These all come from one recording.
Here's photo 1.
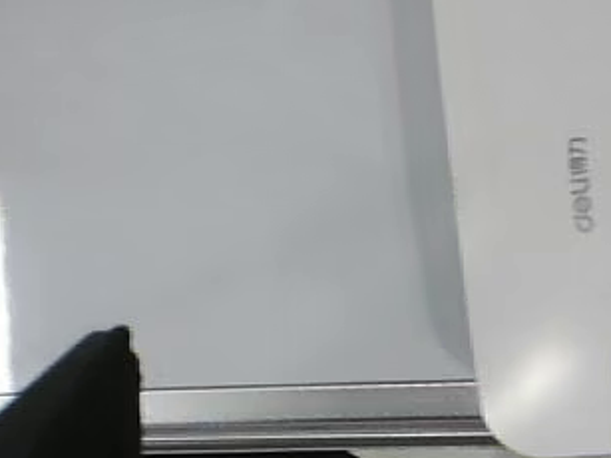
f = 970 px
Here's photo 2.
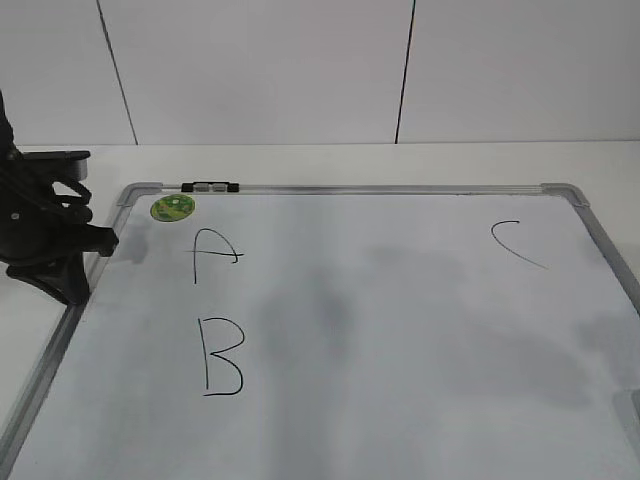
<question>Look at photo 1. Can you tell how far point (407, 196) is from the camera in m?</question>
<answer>Roughly 0.271 m.</answer>
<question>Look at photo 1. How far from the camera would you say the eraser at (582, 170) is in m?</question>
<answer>Roughly 0.225 m.</answer>
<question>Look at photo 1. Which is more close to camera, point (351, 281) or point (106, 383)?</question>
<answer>Point (106, 383).</answer>
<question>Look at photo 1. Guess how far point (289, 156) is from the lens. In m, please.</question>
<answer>Roughly 0.278 m.</answer>
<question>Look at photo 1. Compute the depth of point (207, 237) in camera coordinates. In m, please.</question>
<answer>Roughly 0.286 m.</answer>
